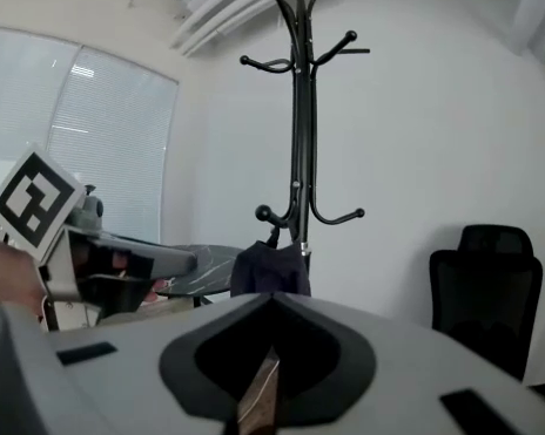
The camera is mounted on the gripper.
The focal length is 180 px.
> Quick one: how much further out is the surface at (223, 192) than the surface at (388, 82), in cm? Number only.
72.9
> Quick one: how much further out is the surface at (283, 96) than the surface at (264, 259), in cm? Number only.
84.4
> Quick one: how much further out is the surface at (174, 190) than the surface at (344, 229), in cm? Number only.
71.0
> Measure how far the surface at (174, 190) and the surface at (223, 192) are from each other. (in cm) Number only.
59.9
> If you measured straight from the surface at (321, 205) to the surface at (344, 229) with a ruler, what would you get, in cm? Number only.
18.1
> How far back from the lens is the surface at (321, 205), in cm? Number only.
96.5
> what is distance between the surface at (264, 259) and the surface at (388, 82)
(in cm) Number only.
110.1
